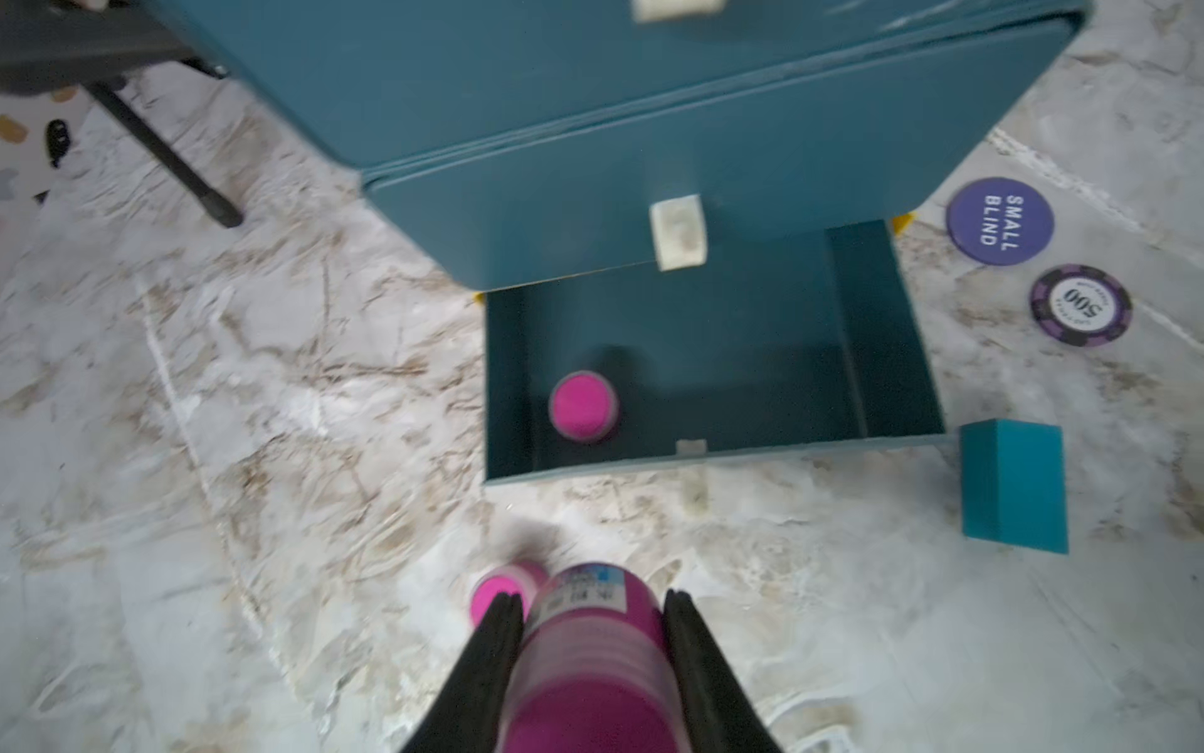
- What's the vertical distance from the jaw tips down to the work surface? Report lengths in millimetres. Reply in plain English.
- The drop is 140 mm.
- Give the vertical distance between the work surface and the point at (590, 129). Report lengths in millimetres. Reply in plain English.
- It's 153 mm up.
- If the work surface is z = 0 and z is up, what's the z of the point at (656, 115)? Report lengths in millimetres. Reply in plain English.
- It's 152 mm up.
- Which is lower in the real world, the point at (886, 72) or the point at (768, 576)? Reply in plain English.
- The point at (768, 576) is lower.
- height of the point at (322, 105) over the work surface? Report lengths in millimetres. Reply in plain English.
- Its height is 178 mm.
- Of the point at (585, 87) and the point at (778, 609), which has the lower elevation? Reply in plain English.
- It's the point at (778, 609).
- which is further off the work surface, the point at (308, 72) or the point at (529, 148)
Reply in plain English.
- It's the point at (308, 72).
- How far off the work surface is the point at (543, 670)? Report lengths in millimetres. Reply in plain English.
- It's 165 mm up.
